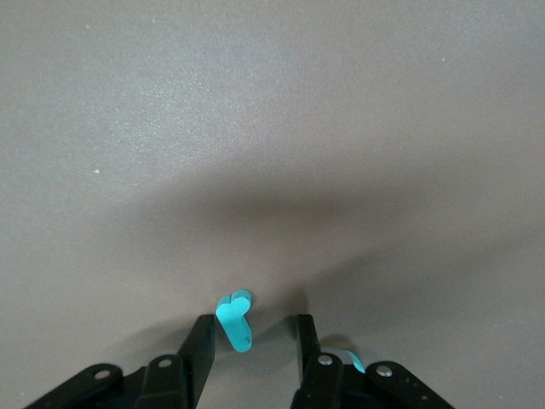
[request] How long is the teal letter at <233, 320> at its longest point?
[reply] 0.027 metres
[request] Camera-to-teal letter at <233, 320> range?
(a) 0.238 metres (b) 0.150 metres (c) 0.380 metres (d) 0.094 metres
[reply] (b) 0.150 metres
[request] To grasp the teal letter at <233, 320>, what opening width is needed?
[reply] 0.013 metres
